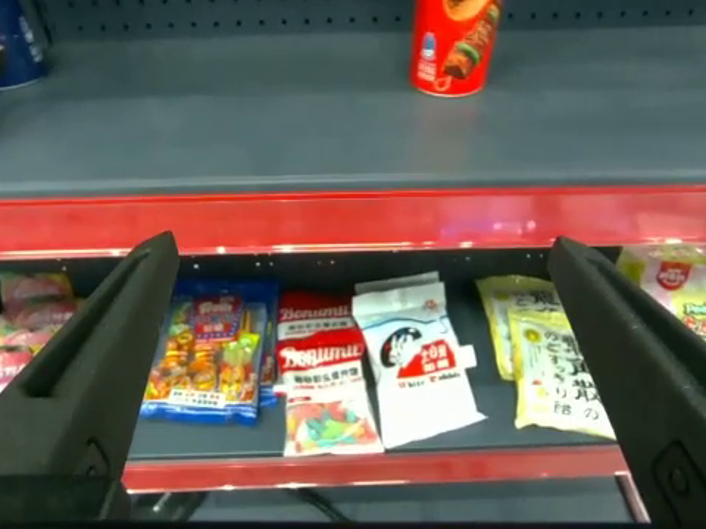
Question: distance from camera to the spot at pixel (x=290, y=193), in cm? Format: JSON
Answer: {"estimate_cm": 32.2}

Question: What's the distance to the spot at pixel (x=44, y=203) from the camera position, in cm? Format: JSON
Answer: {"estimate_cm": 31.3}

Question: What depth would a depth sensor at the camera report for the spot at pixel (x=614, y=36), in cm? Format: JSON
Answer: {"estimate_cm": 54.9}

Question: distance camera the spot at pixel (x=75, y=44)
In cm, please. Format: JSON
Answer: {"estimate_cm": 52.4}

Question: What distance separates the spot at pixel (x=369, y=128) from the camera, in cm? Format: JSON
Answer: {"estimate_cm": 38.0}

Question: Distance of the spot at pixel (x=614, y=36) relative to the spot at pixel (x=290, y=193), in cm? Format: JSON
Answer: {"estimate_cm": 44.9}

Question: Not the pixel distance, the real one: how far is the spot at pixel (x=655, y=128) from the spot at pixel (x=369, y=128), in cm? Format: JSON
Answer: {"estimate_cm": 22.0}

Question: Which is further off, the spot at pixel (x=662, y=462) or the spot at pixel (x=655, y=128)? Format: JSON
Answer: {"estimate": "spot at pixel (x=655, y=128)"}

